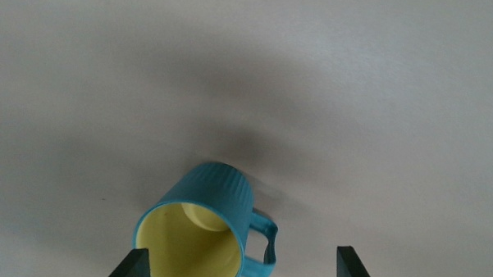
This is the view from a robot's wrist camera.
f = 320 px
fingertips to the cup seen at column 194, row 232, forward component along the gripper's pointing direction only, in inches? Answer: Approx. 5.3 in.
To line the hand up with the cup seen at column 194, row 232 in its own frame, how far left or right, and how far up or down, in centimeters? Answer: 5.6 cm to the left, 4.7 cm down.
